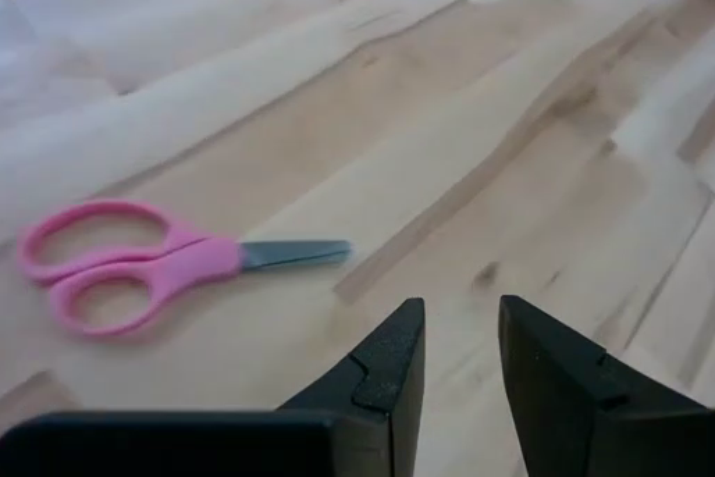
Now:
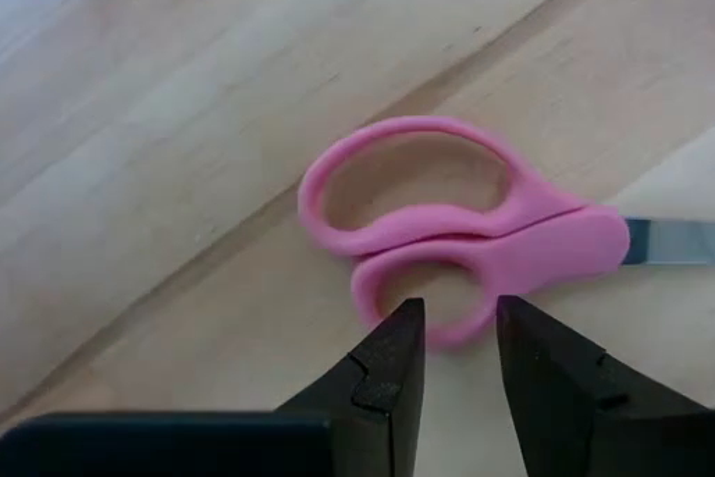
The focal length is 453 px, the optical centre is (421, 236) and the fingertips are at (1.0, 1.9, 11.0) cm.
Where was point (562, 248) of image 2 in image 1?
[199, 259]
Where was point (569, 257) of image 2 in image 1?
[204, 264]
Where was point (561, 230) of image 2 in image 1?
[197, 249]
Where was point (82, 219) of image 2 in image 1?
out of view
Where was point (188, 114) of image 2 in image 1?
out of view
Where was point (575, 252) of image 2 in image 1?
[207, 261]
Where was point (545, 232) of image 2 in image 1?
[188, 252]
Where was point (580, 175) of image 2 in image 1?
[216, 225]
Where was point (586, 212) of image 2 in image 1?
[212, 239]
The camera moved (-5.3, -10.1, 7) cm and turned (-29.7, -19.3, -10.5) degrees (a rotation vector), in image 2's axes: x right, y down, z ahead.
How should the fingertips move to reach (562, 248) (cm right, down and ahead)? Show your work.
Match in image 1: (199, 259)
Lens distortion: small
Without the rotation = (199, 259) rotated by (29.7, 19.3, 10.5) degrees = (375, -13)
Disparity in y = -13 - 248 = -261 px
Pixels from centre = -13 - 236 = -249 px
Depth = (focal length * move down - pixels from centre * move ahead) / disparity = (453 * (-10.1) - (-249) * 7) / (-261) = (-4575.3 - (-1743)) / (-261) = -2832.3 / (-261) = 10.9 cm
Right of the camera = (x - centre x) * depth / focal length = (562 - 421) * 10.9 / 453 = 3.4 cm
Down from the camera = (y - centre y) * depth / focal length = (248 - 236) * 10.9 / 453 = 0.3 cm
Offset = (right, down, depth) - fingertips = (3.4, 0.3, 10.9) - (1.0, 1.9, 11.0) = (2.4, -1.6, -0.1) cm
Between the fingers? maybe
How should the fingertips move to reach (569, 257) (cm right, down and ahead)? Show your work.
Match in image 1: (204, 264)
Lens distortion: small
Without the rotation = (204, 264) rotated by (29.7, 19.3, 10.5) degrees = (379, -7)
Disparity in y = -7 - 257 = -264 px
Pixels from centre = -7 - 236 = -243 px
Depth = (focal length * move down - pixels from centre * move ahead) / disparity = (453 * (-10.1) - (-243) * 7) / (-264) = (-4575.3 - (-1701)) / (-264) = -2874.3 / (-264) = 10.9 cm
Right of the camera = (x - centre x) * depth / focal length = (569 - 421) * 10.9 / 453 = 3.6 cm
Down from the camera = (y - centre y) * depth / focal length = (257 - 236) * 10.9 / 453 = 0.5 cm
Offset = (right, down, depth) - fingertips = (3.6, 0.5, 10.9) - (1.0, 1.9, 11.0) = (2.6, -1.4, -0.1) cm
Between the fingers? maybe
